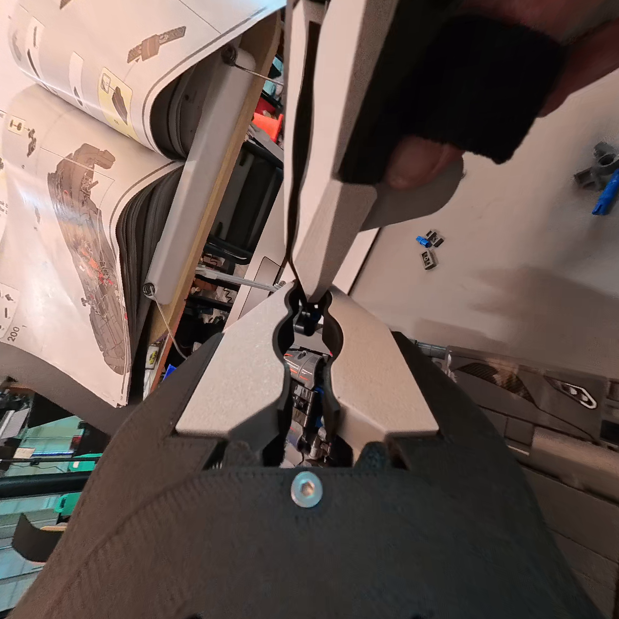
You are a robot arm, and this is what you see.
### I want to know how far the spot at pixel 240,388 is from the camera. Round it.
Estimated at 7 cm.

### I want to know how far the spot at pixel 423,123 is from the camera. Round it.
Estimated at 6 cm.

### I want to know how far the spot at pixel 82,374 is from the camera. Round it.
Estimated at 27 cm.

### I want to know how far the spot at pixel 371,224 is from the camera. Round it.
Estimated at 10 cm.

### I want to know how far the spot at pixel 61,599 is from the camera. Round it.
Estimated at 4 cm.

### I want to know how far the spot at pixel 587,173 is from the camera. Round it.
Estimated at 14 cm.

